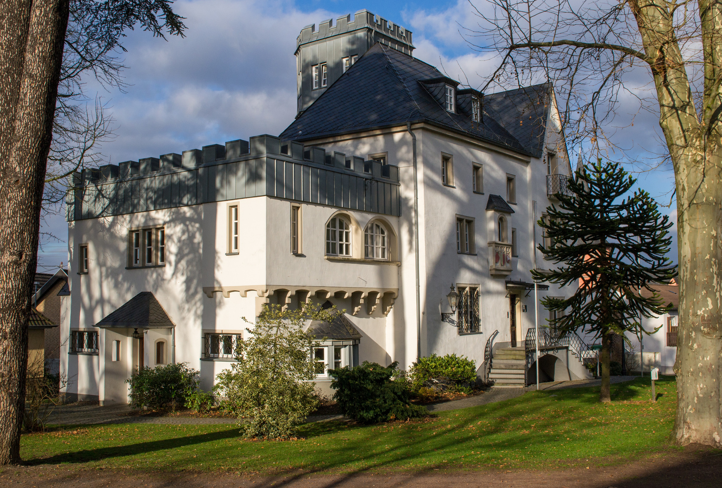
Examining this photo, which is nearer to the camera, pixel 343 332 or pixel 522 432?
pixel 522 432

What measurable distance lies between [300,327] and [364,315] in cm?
761

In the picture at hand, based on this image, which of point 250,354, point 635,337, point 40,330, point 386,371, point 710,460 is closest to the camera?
point 710,460

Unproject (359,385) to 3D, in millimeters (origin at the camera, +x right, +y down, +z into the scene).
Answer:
(-28, 3515, 15945)

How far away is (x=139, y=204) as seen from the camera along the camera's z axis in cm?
2164

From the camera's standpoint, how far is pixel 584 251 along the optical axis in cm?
1978

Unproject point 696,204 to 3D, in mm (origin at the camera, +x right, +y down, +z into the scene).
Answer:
(5378, -635, 10281)

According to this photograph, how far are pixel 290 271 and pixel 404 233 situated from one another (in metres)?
5.69

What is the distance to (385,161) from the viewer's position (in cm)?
2356

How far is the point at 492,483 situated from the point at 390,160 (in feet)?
52.1

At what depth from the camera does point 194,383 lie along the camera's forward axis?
19.3 meters

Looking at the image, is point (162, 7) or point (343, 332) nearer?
point (162, 7)

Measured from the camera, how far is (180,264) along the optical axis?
2053 centimetres

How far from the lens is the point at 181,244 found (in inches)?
802

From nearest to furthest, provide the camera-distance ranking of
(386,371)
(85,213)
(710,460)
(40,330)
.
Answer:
(710,460)
(386,371)
(85,213)
(40,330)

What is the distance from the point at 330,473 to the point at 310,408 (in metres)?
4.16

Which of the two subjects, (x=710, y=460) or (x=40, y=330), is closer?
(x=710, y=460)

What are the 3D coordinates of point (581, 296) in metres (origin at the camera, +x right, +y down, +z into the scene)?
(7.06, 1.68, 20.50)

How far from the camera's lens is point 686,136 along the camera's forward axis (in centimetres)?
1041

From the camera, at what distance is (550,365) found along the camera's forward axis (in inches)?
1142

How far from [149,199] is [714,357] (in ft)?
56.4

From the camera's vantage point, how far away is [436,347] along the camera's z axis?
22.6m

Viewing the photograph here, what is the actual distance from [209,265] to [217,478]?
10424 millimetres
